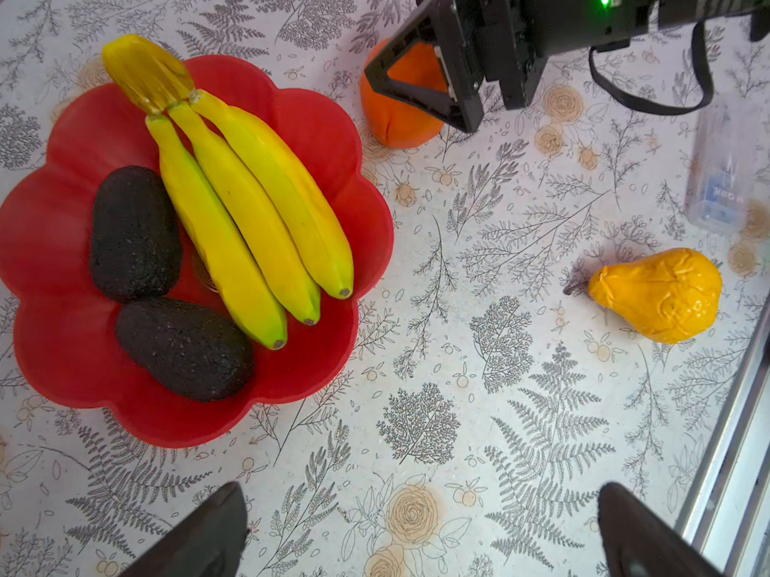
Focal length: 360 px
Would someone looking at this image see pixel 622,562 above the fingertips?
No.
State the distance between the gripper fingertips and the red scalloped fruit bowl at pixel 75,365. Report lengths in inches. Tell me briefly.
Close to 10.5 inches.
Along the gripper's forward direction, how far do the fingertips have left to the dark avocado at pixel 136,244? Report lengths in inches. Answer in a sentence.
That'd be 6.7 inches.
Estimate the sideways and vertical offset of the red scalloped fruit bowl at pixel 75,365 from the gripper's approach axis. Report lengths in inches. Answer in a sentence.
The gripper should go 8.9 inches to the left and 2.3 inches down.
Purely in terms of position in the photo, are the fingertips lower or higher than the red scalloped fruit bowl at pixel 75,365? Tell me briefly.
In the photo, the fingertips appear lower than the red scalloped fruit bowl at pixel 75,365.
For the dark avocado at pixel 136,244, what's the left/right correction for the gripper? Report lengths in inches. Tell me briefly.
Just about 7.6 inches to the left.
